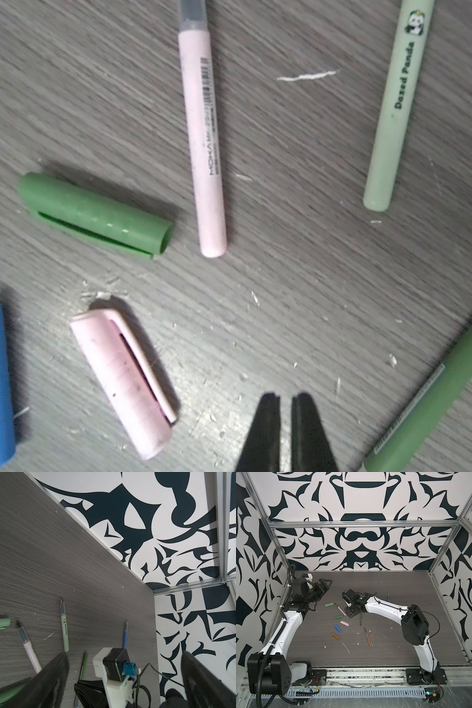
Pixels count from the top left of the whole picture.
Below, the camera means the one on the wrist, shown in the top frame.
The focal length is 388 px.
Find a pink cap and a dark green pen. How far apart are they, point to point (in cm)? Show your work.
Pink cap: at (125, 383), depth ≈ 14.9 cm
Dark green pen: at (436, 398), depth ≈ 15.4 cm
Offset across the image ≈ 12.2 cm
Depth offset = 15.4 - 14.9 = 0.5 cm
Total distance = sqrt(offset across the image^2 + depth offset^2) = sqrt(12.2^2 + 0.5^2) = 12.2 cm
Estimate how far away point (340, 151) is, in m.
0.157
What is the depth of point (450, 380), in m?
0.154
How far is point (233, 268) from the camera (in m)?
0.158
